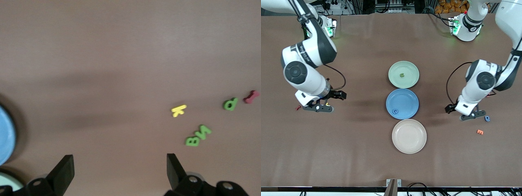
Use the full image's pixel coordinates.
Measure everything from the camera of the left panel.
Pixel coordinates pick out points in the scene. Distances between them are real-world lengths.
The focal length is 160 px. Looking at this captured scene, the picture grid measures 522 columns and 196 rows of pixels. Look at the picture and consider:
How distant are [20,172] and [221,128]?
1.730ft

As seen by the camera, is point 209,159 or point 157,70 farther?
point 209,159

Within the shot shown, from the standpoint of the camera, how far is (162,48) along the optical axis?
13.43 inches

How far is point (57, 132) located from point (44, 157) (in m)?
0.080

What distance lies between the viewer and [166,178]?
1.391 ft

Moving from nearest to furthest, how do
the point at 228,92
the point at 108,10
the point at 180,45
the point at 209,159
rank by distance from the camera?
1. the point at 108,10
2. the point at 180,45
3. the point at 228,92
4. the point at 209,159

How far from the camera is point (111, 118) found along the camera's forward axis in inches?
14.88

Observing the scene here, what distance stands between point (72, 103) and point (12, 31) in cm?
19.0

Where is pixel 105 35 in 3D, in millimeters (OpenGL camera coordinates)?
(-55, 133, -331)

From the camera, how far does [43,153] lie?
0.397 m

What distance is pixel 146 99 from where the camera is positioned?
1.210 ft

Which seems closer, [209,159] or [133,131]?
[133,131]

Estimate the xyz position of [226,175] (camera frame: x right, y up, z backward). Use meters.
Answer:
(0.259, -0.209, -0.426)

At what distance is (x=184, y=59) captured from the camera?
0.349m

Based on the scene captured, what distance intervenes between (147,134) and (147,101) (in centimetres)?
8.7

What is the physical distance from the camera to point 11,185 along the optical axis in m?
0.404

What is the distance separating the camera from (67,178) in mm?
131
